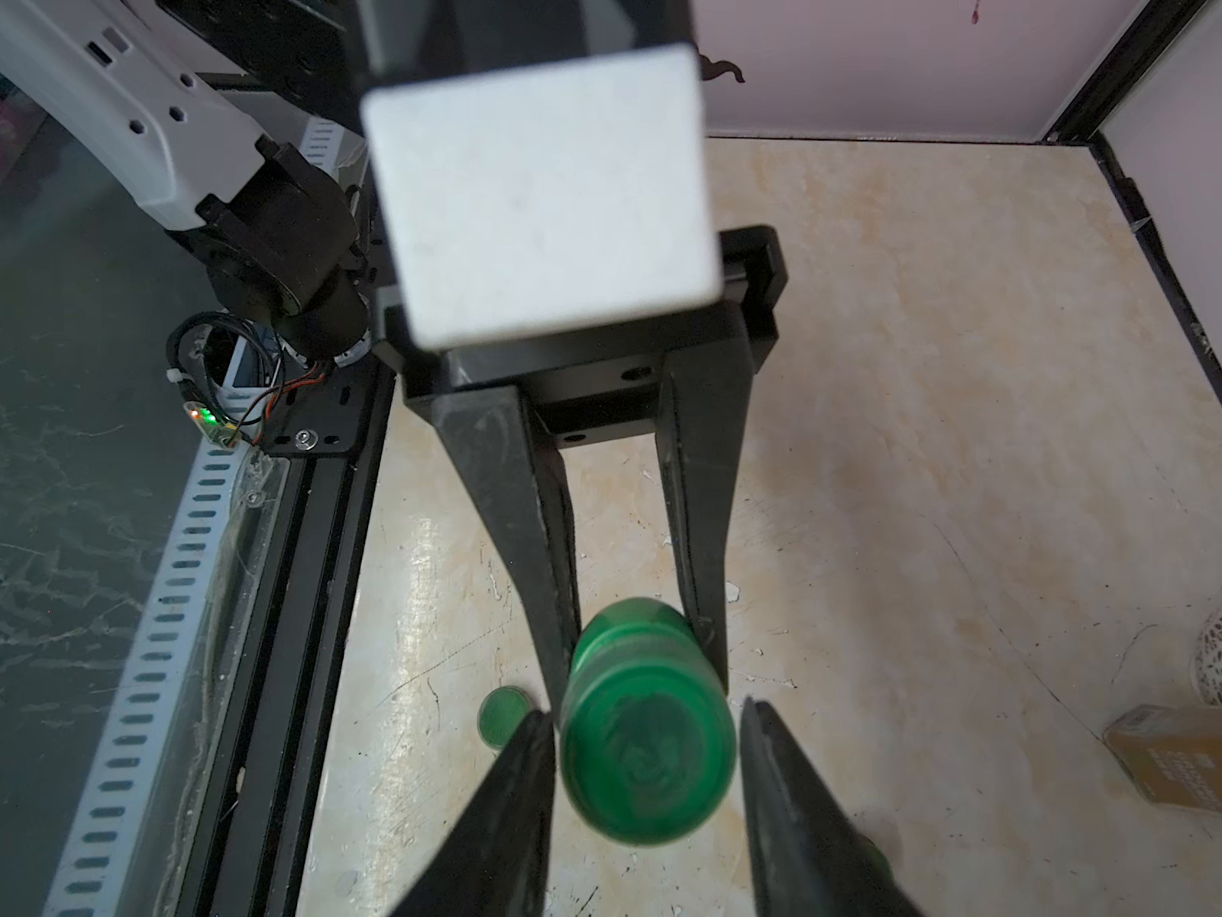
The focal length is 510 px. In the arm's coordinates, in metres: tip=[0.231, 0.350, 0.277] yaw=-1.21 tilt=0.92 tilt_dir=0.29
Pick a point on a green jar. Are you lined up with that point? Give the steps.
Green jar: at (644, 708)
Going straight down, the gripper lands at: (648, 734)
Offset right in the picture ≈ -0.002 m
Offset up in the picture ≈ 0.004 m
Picture right, in the arm's axes = (cos(yaw), sin(yaw)) = (cos(-1.21), sin(-1.21)) = (0.353, -0.936)
Picture up, in the arm's axes = (-sin(yaw), cos(yaw)) = (0.936, 0.353)
Move = offset right × picture right + offset up × picture up = -0.002 × (0.353, -0.936) + 0.004 × (0.936, 0.353) = (0.003, 0.003) m
New position = tip + move = (0.231, 0.350) + (0.003, 0.003) = (0.234, 0.353) m
Length of the move = √(0.003² + 0.003²) = 0.004 m
Lined up (within 0.02 m)? 0.004 < 0.02, so yes
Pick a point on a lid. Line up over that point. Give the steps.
Lid: at (507, 704)
Going straight down, the gripper lands at: (648, 734)
Offset right in the picture ≈ -0.067 m
Offset up in the picture ≈ 0.007 m
Picture right, in the arm's axes = (cos(yaw), sin(yaw)) = (cos(-1.21), sin(-1.21)) = (0.353, -0.936)
Picture up, in the arm's axes = (-sin(yaw), cos(yaw)) = (0.936, 0.353)
Move = offset right × picture right + offset up × picture up = -0.067 × (0.353, -0.936) + 0.007 × (0.936, 0.353) = (-0.017, 0.065) m
New position = tip + move = (0.231, 0.350) + (-0.017, 0.065) = (0.214, 0.415) m
Length of the move = √((-0.017)² + 0.065²) = 0.067 m
Lined up to begin with (within 0.02 m)? 0.067 ≥ 0.02, so no
